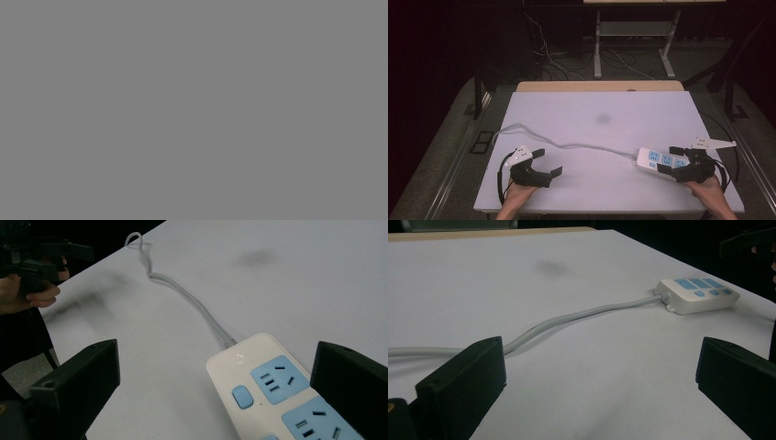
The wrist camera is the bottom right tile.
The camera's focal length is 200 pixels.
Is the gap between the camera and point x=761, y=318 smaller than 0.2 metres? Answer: Nope.
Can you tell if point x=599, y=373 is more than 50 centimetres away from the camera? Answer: Nope.
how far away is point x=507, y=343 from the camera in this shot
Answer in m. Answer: 0.211 metres.
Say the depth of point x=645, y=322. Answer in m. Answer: 0.293 metres.
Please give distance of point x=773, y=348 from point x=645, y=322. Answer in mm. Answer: 232 millimetres.
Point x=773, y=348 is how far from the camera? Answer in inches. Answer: 12.9 inches.
